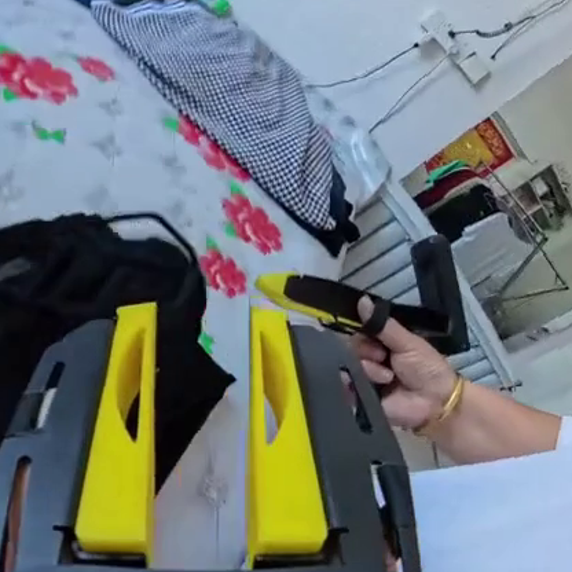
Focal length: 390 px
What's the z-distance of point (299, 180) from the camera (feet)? ~3.4 feet
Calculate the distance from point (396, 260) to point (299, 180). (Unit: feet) ~4.8 feet
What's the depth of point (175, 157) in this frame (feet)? ~2.6 feet
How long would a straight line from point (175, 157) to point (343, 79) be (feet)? ~5.3 feet
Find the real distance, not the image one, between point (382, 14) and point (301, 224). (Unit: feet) ~5.0 feet
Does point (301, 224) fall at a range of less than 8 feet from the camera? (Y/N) Y
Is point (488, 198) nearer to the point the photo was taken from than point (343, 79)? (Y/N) N
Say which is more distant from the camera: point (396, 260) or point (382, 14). point (396, 260)
